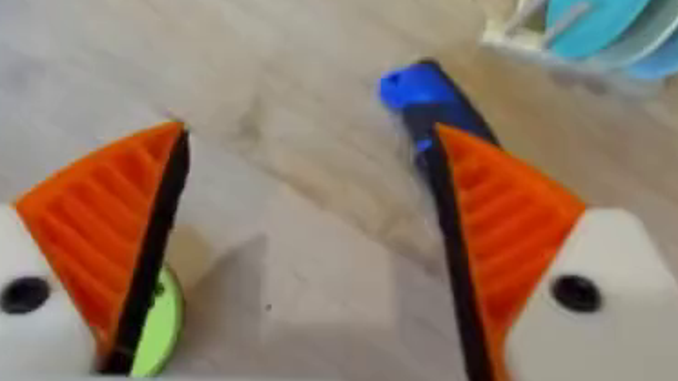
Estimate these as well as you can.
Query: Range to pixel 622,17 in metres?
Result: 0.392 metres.
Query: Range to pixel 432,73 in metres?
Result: 0.421 metres.
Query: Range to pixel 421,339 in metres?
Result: 0.416 metres.
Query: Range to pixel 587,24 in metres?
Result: 0.422 metres.
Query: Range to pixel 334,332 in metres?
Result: 0.409 metres.
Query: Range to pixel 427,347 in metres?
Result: 0.416 metres.
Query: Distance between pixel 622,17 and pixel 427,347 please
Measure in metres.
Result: 0.225 metres.
